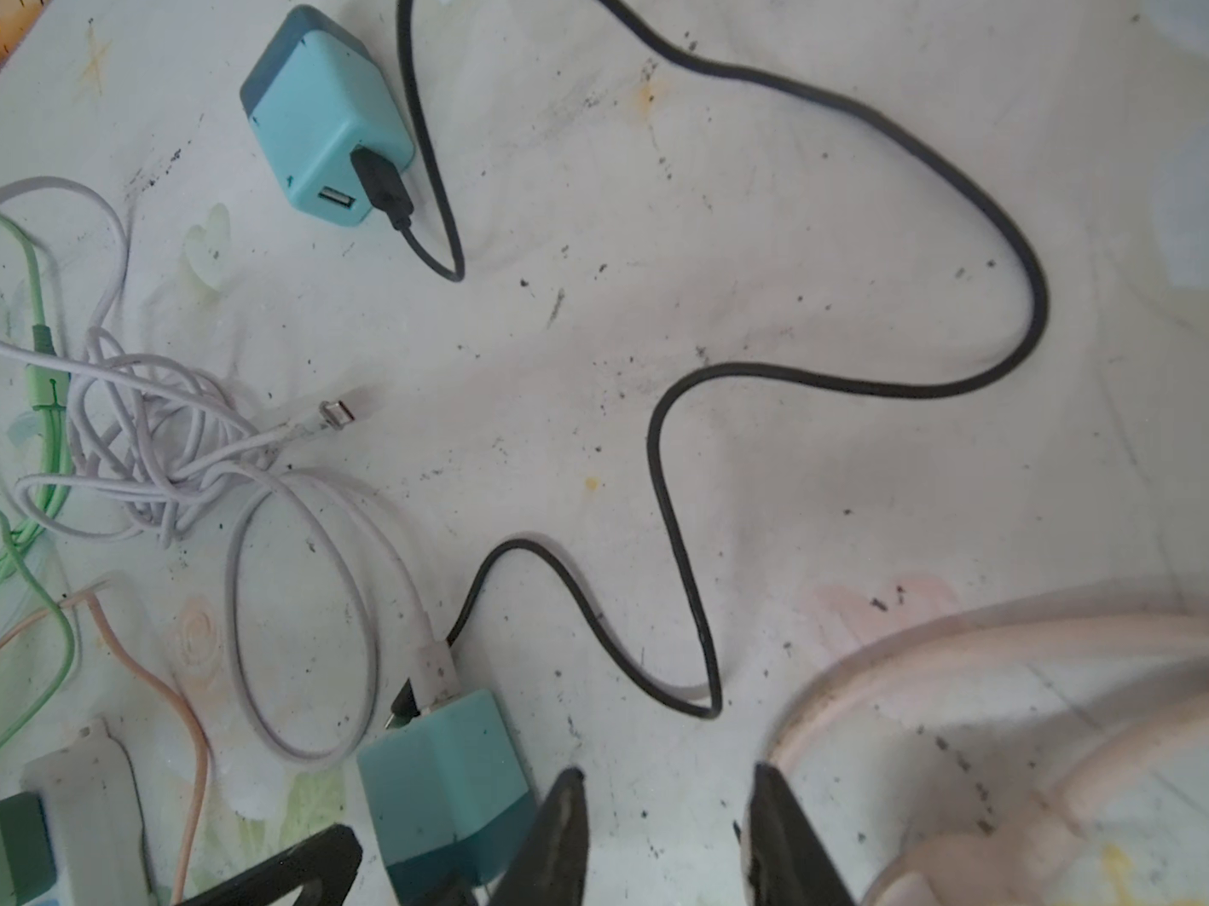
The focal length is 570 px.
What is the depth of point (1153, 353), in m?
0.11
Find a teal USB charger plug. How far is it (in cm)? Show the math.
Pixel: (316, 99)
Edges: (262, 148), (388, 90)
Span in the image = sqrt((388 - 262)^2 + (148 - 90)^2) = 139 px
Real span ≈ 4.4 cm
Depth = focal length * real span / span in the image = 570 * 4.4 / 139 = 18.0 cm
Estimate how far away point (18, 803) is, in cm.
24.3
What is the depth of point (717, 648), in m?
0.15
